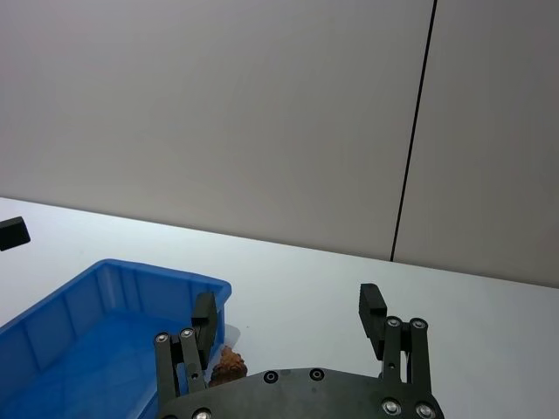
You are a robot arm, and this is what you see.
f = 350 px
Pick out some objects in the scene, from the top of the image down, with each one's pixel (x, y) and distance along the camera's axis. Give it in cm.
- blue plastic bin: [86, 350], 37.8 cm
- brown lumpy object: [231, 367], 28.8 cm

